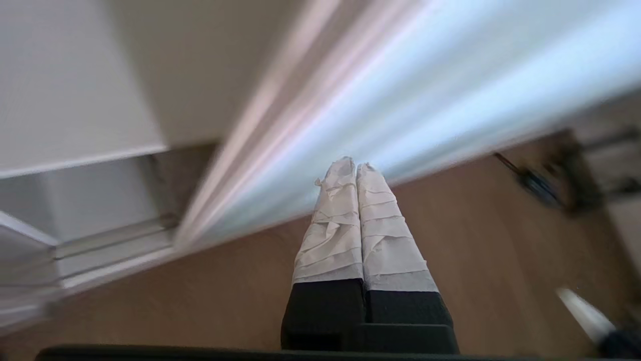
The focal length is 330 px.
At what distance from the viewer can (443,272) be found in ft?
4.38

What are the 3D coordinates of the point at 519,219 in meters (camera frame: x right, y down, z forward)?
(0.988, 0.171, 1.619)

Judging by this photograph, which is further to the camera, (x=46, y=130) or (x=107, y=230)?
(x=107, y=230)

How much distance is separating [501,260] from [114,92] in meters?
1.59

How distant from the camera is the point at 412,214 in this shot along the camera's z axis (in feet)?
4.37

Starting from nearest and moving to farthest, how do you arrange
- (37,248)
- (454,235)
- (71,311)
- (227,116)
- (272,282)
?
(227,116)
(37,248)
(71,311)
(272,282)
(454,235)

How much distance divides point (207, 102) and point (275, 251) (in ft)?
2.09

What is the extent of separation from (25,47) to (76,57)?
0.05m

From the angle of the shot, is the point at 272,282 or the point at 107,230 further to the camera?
the point at 272,282

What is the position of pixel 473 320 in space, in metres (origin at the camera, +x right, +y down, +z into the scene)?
(0.609, 0.536, 1.293)

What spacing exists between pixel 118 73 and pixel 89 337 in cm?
63.9

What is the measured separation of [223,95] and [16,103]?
0.22m

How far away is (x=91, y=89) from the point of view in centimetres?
38.7

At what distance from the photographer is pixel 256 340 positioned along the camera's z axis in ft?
2.92

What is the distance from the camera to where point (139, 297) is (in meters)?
0.80

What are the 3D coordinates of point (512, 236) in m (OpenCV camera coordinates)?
(0.919, 0.244, 1.562)

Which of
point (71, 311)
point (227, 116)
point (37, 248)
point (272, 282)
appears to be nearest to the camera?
point (227, 116)

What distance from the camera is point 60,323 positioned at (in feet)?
2.32

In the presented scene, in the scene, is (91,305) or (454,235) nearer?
(91,305)

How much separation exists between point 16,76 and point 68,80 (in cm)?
4.5

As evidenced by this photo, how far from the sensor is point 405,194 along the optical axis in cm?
136.1

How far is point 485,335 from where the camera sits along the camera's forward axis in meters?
1.28

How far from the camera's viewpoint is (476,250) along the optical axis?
1.46 metres
